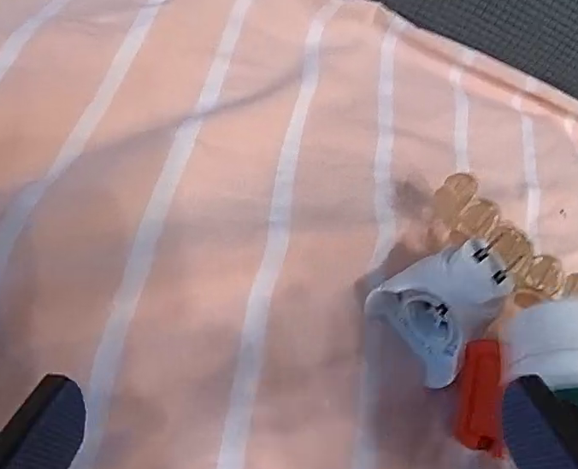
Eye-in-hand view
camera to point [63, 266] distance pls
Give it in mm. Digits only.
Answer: 187
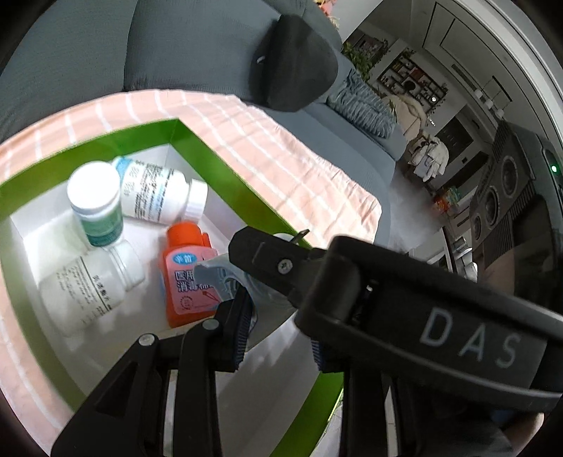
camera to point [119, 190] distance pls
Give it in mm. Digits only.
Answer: 105
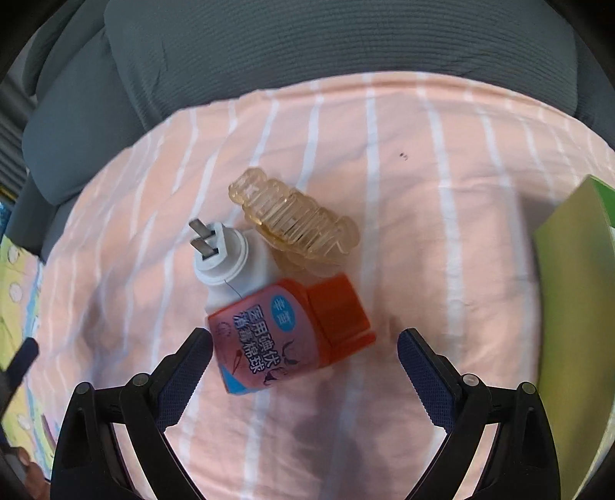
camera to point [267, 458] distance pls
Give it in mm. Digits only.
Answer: 108
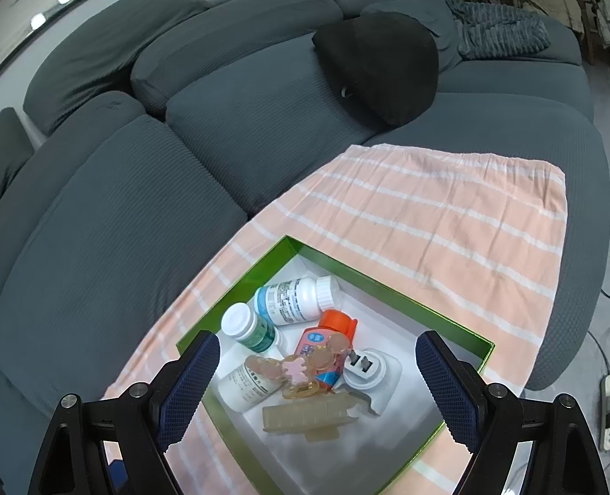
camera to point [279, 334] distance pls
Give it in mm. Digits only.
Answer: 299
